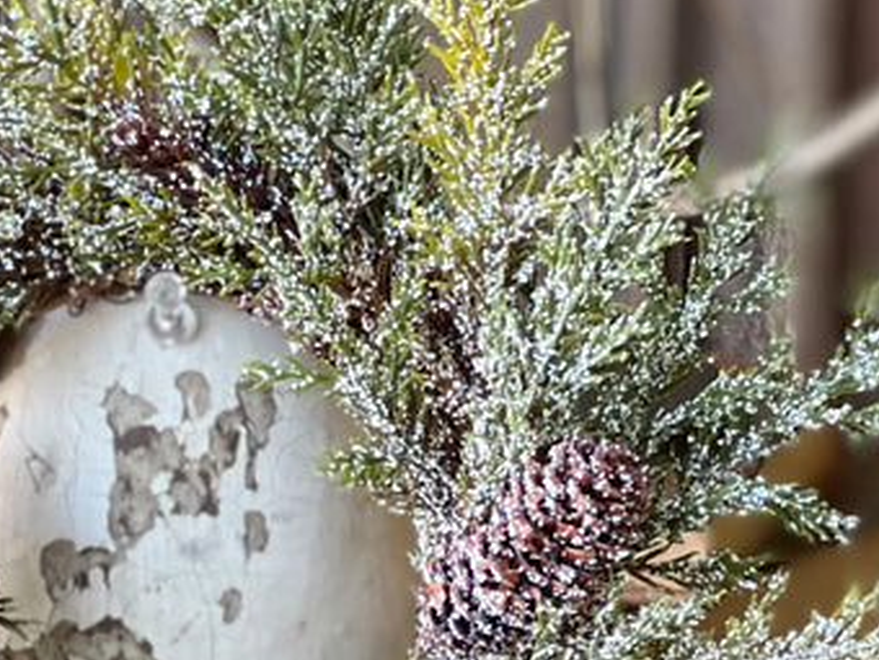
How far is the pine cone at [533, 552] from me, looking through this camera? 91.6 centimeters
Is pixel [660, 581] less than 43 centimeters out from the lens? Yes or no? no
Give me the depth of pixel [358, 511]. 96.9 centimeters
